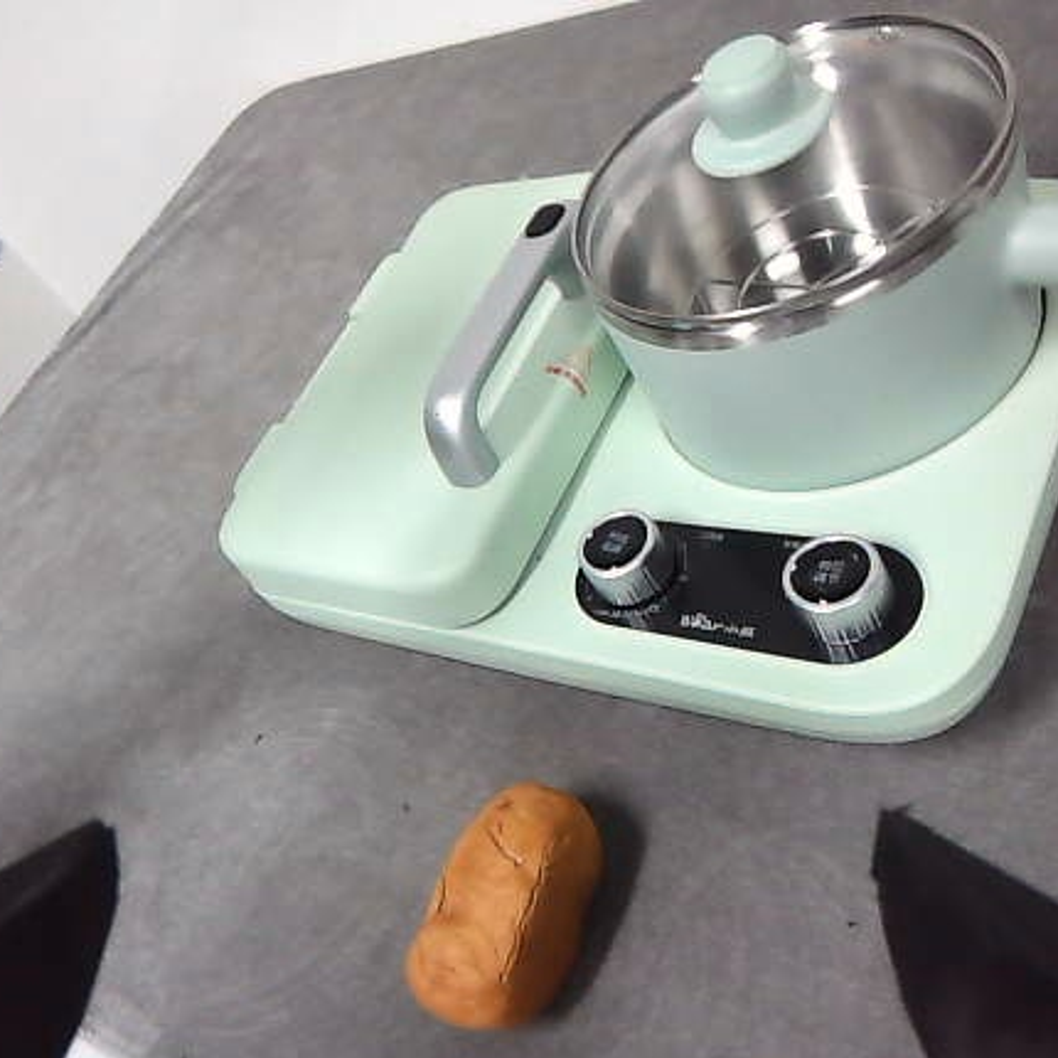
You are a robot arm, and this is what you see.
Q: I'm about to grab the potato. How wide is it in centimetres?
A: 5.6
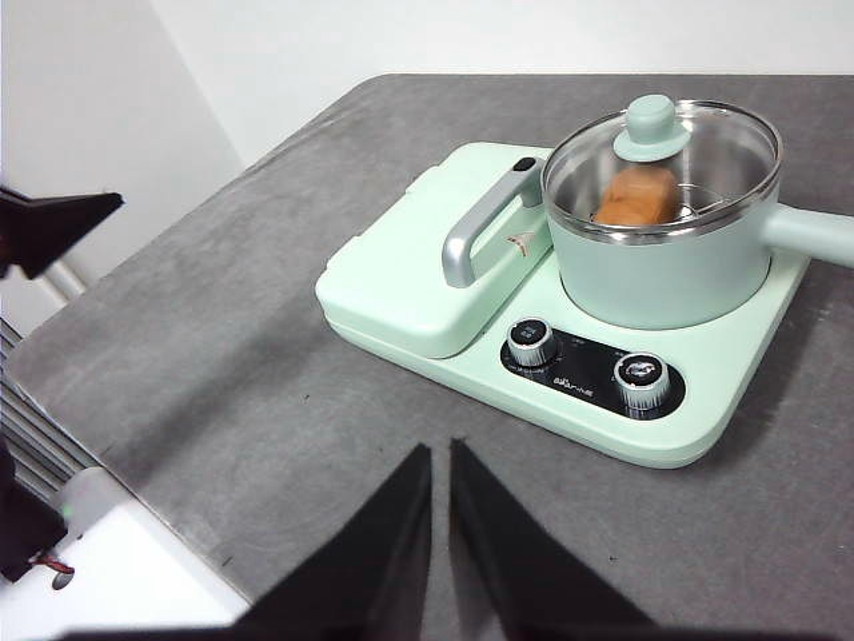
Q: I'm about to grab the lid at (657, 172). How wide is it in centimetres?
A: 9.5
